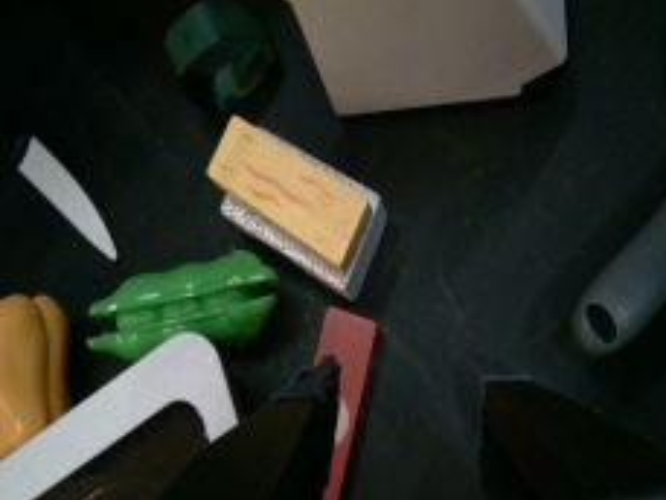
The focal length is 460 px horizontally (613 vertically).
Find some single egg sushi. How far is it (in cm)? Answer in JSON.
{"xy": [295, 193], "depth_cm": 20.0}
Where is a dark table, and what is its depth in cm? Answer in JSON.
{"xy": [524, 239], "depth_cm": 20.5}
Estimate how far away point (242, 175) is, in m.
0.207
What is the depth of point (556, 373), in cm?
19.3
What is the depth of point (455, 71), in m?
0.200
